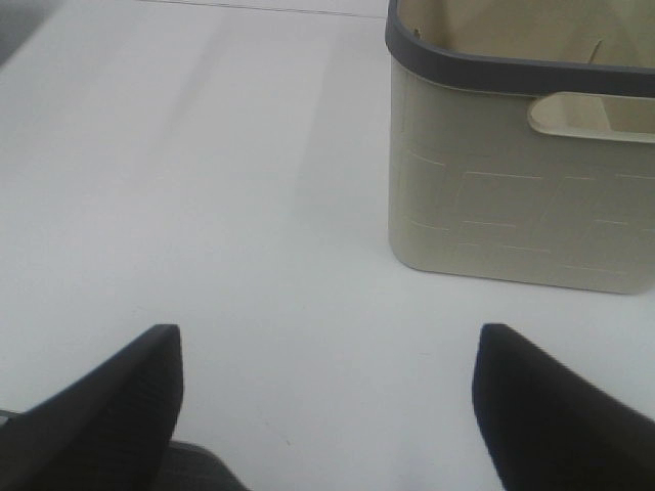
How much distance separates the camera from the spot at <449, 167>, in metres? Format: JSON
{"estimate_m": 0.322}

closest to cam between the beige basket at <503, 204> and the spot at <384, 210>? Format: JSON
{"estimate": "beige basket at <503, 204>"}

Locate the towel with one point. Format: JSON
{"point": null}

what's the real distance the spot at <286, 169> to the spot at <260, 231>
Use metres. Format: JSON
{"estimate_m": 0.082}

